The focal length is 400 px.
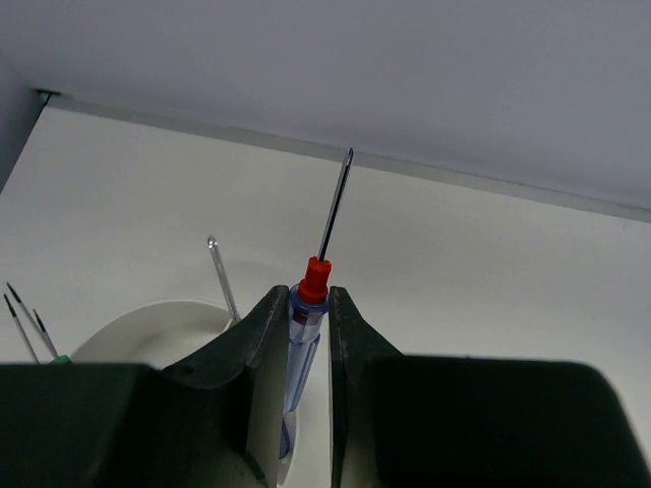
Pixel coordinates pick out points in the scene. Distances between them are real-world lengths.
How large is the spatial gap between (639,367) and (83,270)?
0.497m

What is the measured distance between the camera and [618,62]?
26.8cm

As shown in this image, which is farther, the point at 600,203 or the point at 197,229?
the point at 600,203

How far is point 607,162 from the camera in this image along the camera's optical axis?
361 mm

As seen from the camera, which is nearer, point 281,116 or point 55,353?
point 55,353

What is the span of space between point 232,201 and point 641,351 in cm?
39.7

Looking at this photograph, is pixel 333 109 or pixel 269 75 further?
pixel 333 109

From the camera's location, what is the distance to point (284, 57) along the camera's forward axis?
12.50 inches

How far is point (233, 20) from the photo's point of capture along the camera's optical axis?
0.293m

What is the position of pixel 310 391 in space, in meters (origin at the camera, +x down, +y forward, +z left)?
(0.115, 0.323, 0.009)

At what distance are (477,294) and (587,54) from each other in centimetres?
20.1

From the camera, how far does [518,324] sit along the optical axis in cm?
35.4

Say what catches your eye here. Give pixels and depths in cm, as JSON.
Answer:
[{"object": "white cup", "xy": [122, 330], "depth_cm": 26.0}, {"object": "blue screwdriver", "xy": [301, 342], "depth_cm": 16.0}]

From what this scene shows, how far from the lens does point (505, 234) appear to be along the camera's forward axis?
0.385 meters

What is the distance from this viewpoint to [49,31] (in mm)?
337

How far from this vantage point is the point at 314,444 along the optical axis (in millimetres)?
310

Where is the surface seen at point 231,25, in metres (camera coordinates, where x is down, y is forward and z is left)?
(-0.169, 0.297, 0.068)

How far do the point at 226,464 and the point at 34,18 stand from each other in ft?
1.362
